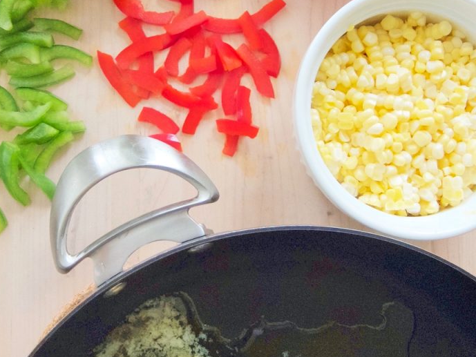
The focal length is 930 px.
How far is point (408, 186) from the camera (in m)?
0.420
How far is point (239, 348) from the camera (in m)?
0.383
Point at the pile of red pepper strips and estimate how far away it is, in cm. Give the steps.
Position in the image: (200, 59)
Endpoints: (119, 25), (272, 97)
Size in pixels = sqrt((272 - 119)^2 + (97 - 25)^2) = 169 px
Real size: about 8.3 cm
Depth = focal length * real size / size in pixels = 930 * 8.3 / 169 = 45.7 cm
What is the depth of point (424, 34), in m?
0.430
